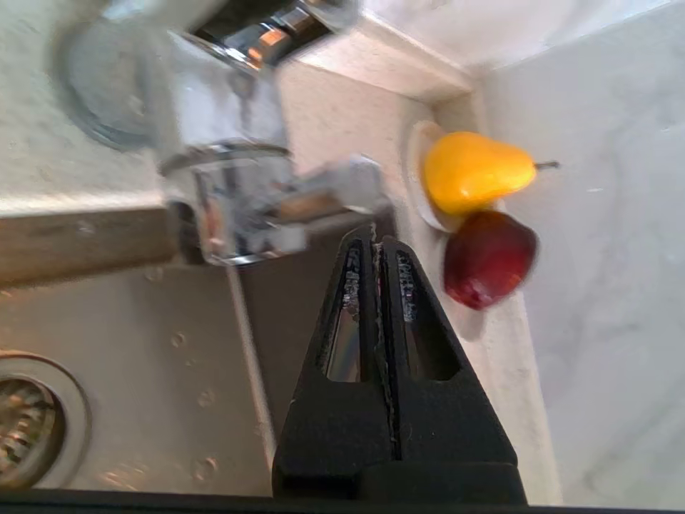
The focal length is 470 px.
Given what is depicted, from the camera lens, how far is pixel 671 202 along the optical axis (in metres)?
0.394

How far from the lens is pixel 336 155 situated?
31.8cm

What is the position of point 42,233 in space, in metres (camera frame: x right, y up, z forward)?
(-0.125, 0.010, 0.189)

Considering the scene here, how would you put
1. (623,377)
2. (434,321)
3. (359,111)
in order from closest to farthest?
(434,321)
(359,111)
(623,377)

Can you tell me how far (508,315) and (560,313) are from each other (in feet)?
0.158

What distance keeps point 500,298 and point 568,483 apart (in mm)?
226

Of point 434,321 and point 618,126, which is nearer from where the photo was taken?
point 434,321

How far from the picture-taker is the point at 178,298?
1.414 feet

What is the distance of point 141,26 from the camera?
0.143 metres

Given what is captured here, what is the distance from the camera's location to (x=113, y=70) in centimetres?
15.7

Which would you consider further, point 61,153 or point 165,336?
point 165,336

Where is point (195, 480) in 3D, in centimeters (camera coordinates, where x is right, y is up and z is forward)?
(-13.2, -20.2, 41.1)

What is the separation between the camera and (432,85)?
414 millimetres

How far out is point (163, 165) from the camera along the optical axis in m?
0.145

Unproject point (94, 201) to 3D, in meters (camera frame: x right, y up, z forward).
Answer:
(-0.091, 0.020, 0.168)

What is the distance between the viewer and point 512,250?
14.95 inches

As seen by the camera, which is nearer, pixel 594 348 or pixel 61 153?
pixel 61 153

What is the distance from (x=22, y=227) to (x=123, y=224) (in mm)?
49

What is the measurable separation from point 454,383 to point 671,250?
40.4cm

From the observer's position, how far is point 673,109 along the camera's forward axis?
38.7cm

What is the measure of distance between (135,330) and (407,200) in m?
0.255

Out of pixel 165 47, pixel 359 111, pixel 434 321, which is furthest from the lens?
pixel 359 111

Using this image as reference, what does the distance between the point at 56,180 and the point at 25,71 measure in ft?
0.122
